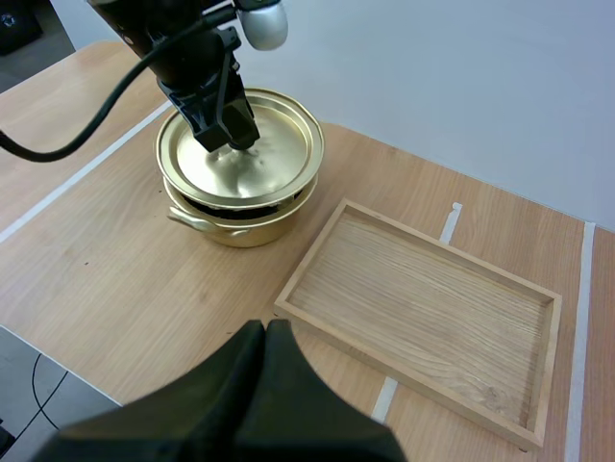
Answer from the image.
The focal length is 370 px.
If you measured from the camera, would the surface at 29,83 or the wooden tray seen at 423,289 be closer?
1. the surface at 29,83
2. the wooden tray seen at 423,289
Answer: 2
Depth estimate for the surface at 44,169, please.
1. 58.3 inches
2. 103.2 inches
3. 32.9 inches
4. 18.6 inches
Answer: 4
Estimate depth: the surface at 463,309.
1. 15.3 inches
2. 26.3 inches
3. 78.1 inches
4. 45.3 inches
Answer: 1
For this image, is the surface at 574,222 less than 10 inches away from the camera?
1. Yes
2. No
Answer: 2
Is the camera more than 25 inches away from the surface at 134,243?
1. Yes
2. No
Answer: 2
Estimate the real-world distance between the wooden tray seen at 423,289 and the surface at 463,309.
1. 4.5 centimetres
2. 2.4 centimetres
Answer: 1
